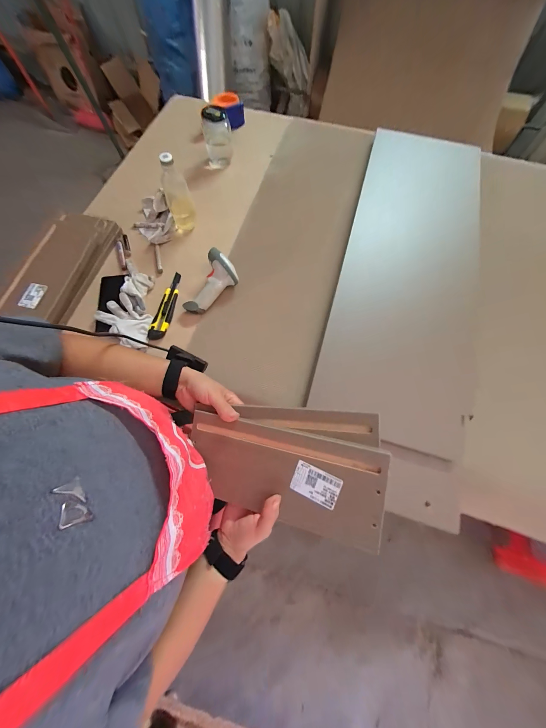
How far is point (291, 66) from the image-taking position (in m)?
1.720

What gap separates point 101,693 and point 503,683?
1.735 metres

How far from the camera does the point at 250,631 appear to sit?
984 mm

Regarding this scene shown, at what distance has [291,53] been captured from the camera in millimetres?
1645

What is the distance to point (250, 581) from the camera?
1.102 meters

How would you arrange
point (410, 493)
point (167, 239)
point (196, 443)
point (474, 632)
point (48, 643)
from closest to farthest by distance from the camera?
point (48, 643), point (196, 443), point (410, 493), point (167, 239), point (474, 632)

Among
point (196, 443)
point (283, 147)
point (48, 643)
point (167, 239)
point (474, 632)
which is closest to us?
point (48, 643)

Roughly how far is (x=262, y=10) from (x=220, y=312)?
222.1 cm

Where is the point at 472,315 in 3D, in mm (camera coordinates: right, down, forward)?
(672, -164, 812)

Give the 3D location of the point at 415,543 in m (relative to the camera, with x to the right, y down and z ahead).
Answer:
(0.663, 0.838, 1.124)

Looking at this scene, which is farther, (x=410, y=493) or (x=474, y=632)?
(x=474, y=632)

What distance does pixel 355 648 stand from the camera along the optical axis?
1.054m

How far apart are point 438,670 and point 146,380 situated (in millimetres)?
1757

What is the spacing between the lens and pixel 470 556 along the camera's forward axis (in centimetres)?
108.9

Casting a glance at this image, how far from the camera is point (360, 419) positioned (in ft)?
1.051

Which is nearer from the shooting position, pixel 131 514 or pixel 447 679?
pixel 131 514

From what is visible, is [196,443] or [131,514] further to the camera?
[196,443]

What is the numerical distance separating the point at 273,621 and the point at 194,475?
1.212 m

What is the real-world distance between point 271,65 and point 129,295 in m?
2.310

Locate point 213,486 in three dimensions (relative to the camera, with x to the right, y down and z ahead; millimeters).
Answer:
(-89, 183, 361)

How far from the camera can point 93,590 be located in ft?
0.574

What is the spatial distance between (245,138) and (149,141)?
319mm

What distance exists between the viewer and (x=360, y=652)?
3.439 ft
